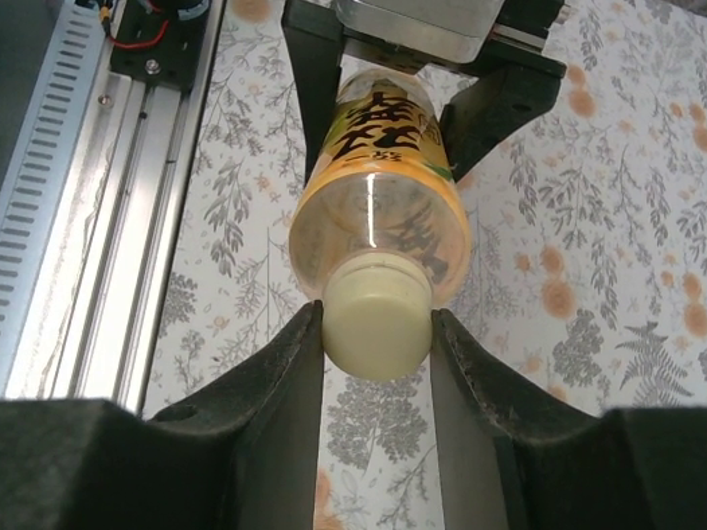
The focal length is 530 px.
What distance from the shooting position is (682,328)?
1.916 ft

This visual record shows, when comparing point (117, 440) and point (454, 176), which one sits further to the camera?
point (454, 176)

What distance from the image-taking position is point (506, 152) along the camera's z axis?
578 mm

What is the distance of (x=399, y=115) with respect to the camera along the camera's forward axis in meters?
0.205

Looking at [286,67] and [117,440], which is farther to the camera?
[286,67]

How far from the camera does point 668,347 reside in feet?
1.872

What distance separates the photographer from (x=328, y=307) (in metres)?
0.140

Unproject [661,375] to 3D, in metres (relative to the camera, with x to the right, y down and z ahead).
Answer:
(0.337, 0.121, 0.558)

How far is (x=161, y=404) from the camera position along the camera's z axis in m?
0.415

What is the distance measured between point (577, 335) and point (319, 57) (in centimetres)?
44.8

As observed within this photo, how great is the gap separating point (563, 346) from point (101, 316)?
0.427 m

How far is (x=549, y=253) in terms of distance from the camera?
0.558 metres

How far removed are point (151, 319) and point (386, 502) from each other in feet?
0.797

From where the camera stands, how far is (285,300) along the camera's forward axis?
1.520 feet

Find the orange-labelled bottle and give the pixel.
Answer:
(383, 193)

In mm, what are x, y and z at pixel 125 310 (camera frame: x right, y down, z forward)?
(-178, 35, 426)

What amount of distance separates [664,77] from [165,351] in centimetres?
71.9

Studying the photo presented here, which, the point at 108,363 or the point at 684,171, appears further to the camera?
the point at 684,171
